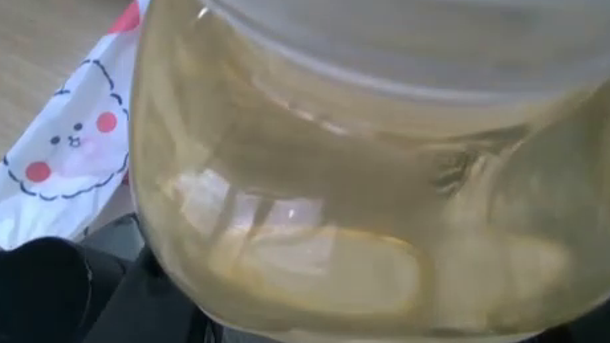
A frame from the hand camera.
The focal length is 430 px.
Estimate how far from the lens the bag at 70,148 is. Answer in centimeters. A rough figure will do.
23 centimeters
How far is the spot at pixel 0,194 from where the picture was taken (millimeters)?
219 millimeters
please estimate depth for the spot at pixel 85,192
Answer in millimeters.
225 millimeters
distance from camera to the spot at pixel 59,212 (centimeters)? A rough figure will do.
22 centimeters
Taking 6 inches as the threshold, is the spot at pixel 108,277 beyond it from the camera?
no
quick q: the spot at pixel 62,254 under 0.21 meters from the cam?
yes
